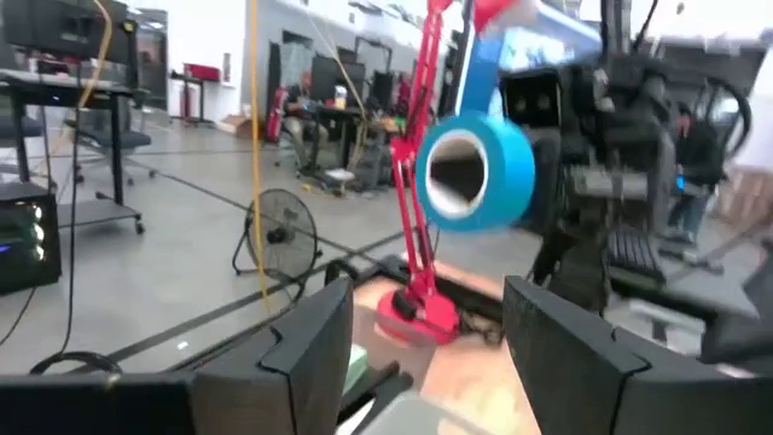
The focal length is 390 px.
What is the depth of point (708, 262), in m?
1.05
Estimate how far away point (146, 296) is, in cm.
211.5
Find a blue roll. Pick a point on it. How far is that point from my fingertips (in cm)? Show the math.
Where the fingertips would meet: at (425, 289), depth ≈ 11.0 cm
Blue roll: at (478, 140), depth ≈ 19.2 cm
Ahead = object depth - fingertip depth = 19.2 - 11.0 = 8.2 cm
Right of the fingertips ≈ 3.4 cm
Down from the fingertips ≈ -5.9 cm
Straight-line distance = √(ahead² + right² + down²) = √(8.2² + 3.4² + (-5.9)²) = 10.7 cm
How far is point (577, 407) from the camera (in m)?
0.07
